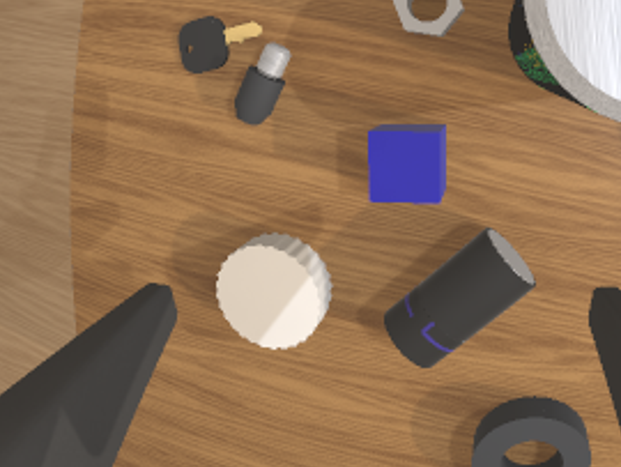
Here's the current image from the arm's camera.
- What margin of depth does the cap at column 274, row 291 have over the cube at column 408, row 162, in inches?
- about 1.8 inches
- the battery at column 458, row 300 or the key at column 210, row 42 nearer to camera
- the battery
- If you measured straight from the cube at column 408, row 162 to the surface at column 601, row 433 with a ruler, what would you get, in inches?
- about 7.0 inches
- Which one is closer to the lens, the surface at column 587, row 90 or the plug at column 261, row 86, in this image?
- the surface at column 587, row 90
- If I drew a straight line from the battery at column 458, row 300 to the cap at column 274, row 291, how long would it be, in inches?
- about 3.4 inches
- what is distance between the key at column 210, row 42 and the plug at column 261, row 86
Give it in inches.
- about 1.6 inches
- Range to the surface at column 601, row 433, in inches?
- about 9.9 inches
- If you measured from the camera, how much farther would the surface at column 143, row 240 be than the surface at column 357, row 60, in inches?
- about 2.5 inches
